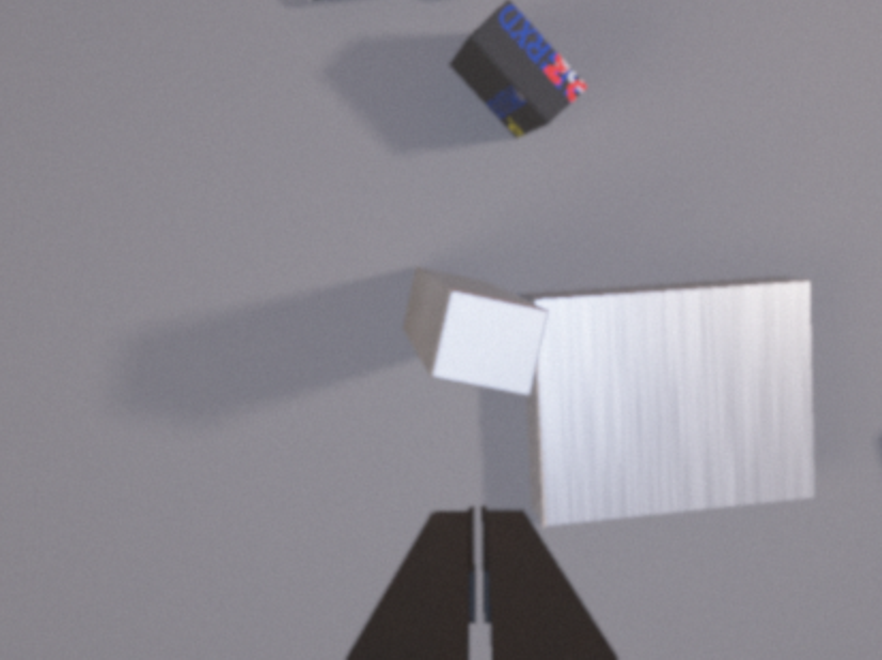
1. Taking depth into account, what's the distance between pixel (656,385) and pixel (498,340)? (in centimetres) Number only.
11.0
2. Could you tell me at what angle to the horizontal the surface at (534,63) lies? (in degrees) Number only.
0
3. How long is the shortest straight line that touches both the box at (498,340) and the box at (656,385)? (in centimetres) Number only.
1.4
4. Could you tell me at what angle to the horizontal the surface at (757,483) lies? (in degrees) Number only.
0
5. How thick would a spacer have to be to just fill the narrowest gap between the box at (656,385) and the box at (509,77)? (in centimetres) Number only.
5.7
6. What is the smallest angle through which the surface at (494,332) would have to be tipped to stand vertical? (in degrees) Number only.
90
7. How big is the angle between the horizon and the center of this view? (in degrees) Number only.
80
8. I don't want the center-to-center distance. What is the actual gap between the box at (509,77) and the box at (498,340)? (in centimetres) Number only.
5.4
